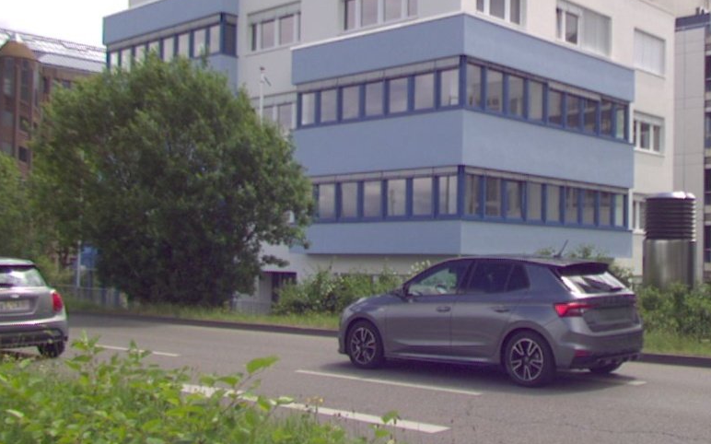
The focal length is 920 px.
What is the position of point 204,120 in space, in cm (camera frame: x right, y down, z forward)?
(-345, -230, 2183)

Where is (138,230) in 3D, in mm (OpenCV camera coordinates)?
(-4792, 194, 21220)

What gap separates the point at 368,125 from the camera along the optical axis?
33876mm

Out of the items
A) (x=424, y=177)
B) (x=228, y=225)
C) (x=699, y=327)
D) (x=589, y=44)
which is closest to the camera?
(x=699, y=327)

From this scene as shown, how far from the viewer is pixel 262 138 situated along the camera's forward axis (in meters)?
21.3

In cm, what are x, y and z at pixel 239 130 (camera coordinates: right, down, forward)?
(-276, -218, 2286)

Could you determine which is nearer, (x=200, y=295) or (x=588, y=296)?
(x=588, y=296)

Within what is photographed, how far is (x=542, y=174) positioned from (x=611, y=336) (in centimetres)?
2526

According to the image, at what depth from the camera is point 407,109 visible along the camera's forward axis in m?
32.7

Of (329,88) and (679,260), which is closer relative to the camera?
(679,260)

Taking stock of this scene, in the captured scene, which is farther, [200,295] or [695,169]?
[695,169]

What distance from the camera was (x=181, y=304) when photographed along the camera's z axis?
72.8 feet

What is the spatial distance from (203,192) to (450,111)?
1253 centimetres

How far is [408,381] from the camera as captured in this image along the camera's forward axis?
10577mm

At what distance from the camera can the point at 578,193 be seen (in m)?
35.8

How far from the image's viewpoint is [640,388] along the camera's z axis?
31.8 ft

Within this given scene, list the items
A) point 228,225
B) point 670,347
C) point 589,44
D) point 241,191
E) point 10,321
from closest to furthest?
1. point 670,347
2. point 10,321
3. point 228,225
4. point 241,191
5. point 589,44

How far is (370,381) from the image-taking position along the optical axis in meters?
10.7

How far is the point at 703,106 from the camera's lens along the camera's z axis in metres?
56.1

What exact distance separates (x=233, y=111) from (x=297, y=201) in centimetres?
247

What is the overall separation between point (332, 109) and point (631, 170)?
13.0 m

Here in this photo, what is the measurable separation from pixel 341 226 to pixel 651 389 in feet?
83.5

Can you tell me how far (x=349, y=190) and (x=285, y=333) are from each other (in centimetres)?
2213
